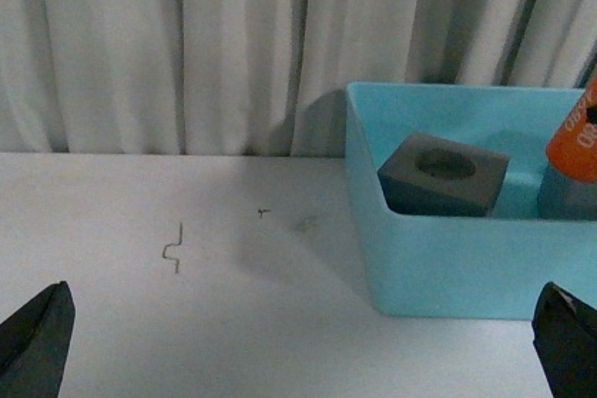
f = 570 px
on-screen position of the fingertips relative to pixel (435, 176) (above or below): below
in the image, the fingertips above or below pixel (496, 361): above
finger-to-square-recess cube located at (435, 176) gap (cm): 41.3
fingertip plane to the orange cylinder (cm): 29.4
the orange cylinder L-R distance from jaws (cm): right by 24.8
